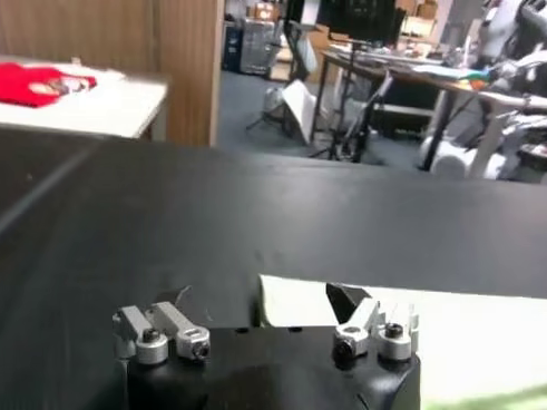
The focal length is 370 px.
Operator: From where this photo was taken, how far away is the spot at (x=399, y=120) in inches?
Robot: Approximately 154.3 inches.
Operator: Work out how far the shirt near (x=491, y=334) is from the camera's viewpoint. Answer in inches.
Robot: Approximately 10.9 inches.
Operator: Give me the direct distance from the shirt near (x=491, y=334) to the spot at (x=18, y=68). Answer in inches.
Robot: Approximately 36.2 inches.
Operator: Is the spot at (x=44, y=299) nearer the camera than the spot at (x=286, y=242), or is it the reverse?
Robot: The spot at (x=44, y=299).
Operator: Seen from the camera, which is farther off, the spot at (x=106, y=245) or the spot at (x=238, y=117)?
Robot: The spot at (x=238, y=117).
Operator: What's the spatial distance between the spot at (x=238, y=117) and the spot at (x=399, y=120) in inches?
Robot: Approximately 66.0 inches.
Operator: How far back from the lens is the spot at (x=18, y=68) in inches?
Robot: Approximately 28.8 inches.
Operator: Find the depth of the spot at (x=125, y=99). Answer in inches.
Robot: Approximately 29.6 inches.
